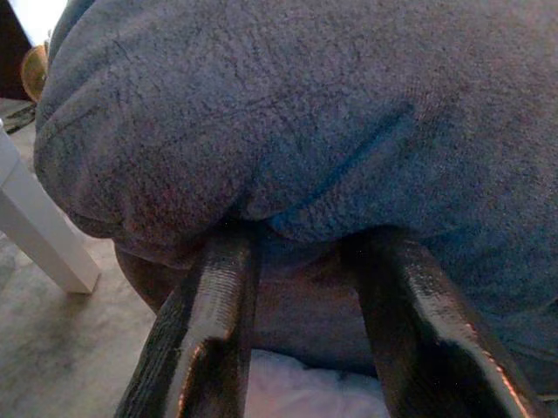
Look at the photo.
(1) I want the depth gap: how far behind the spot at pixel (540, 138) is the spot at pixel (266, 384)?
[1] 180 mm
[2] 333 mm
[3] 98 mm
Solution: 1
(2) What's the distance to the sofa cushion at (306, 114) from the camera position?
[1] 38 mm
[2] 21 mm
[3] 70 mm
[4] 11 mm
Solution: 3
(3) Okay, the spot at pixel (440, 222) versus the spot at pixel (101, 351): which one's closer to the camera?
[1] the spot at pixel (440, 222)
[2] the spot at pixel (101, 351)
Solution: 1
(4) Using depth, how far is the spot at pixel (540, 138) from the sofa cushion at (306, 114)?
[1] 29 mm
[2] 110 mm
[3] 56 mm
Solution: 3
(5) What's the as-the-crow-flies distance from the spot at pixel (266, 384) to the spot at pixel (101, 351)?
[1] 195 mm
[2] 89 mm
[3] 40 mm
[4] 428 mm
Solution: 4
(6) Under 60 mm from the camera, the spot at pixel (79, 208)?
[1] Yes
[2] No
Solution: 2
(7) What's the depth to the spot at pixel (508, 211)?
[1] 129 mm
[2] 202 mm
[3] 83 mm
[4] 317 mm
Solution: 3
(8) What distance separates the spot at pixel (363, 231) from the camera?
[1] 136 mm
[2] 60 mm
[3] 90 mm
[4] 205 mm
Solution: 3
